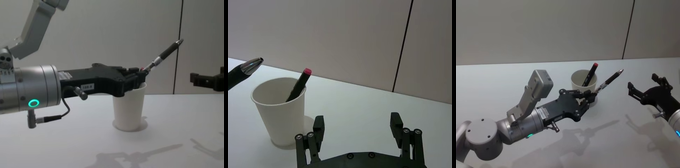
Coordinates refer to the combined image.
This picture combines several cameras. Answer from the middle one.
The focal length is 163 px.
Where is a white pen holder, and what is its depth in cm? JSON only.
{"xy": [278, 110], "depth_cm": 25.5}
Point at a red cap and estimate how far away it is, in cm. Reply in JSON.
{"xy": [307, 72], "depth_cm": 28.2}
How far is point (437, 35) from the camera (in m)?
0.390
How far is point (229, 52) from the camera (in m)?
0.600
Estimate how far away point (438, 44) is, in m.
0.398
